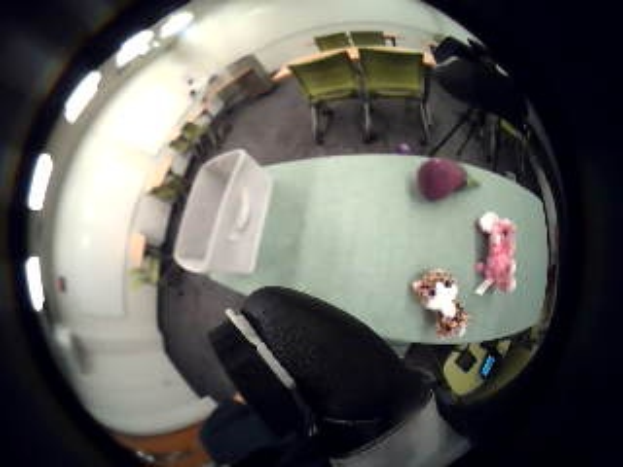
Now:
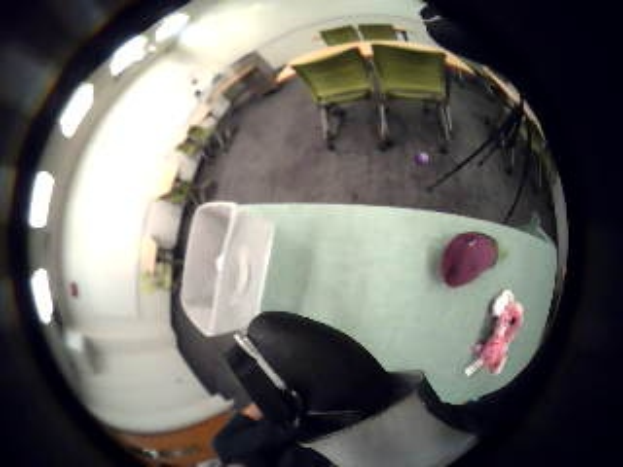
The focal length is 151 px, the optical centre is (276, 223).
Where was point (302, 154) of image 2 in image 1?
[293, 148]
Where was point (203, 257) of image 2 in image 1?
[203, 211]
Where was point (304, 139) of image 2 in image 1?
[295, 135]
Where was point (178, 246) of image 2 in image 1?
[166, 243]
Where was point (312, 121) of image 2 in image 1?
[303, 120]
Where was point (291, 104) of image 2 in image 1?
[283, 105]
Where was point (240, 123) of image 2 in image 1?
[233, 123]
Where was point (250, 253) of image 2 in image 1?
[252, 193]
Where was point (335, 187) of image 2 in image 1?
hidden
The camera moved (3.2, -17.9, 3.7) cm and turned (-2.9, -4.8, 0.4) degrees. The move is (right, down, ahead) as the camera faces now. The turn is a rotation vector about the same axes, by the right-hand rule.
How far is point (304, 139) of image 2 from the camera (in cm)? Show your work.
Same point in image 1: (295, 135)
Lens distortion: too large to triangulate
Estimated depth ≈ 133.3 cm
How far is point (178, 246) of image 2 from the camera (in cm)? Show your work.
Same point in image 1: (166, 243)
Lens distortion: too large to triangulate
Estimated depth ≈ 222.9 cm
